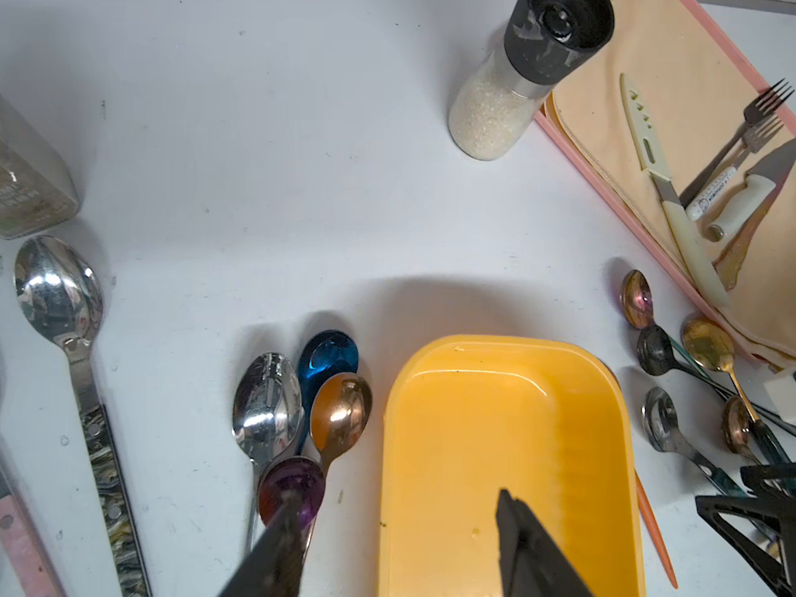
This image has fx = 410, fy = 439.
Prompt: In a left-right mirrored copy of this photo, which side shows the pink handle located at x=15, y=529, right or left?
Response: Right

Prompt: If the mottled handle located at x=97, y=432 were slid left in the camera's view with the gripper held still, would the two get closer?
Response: No

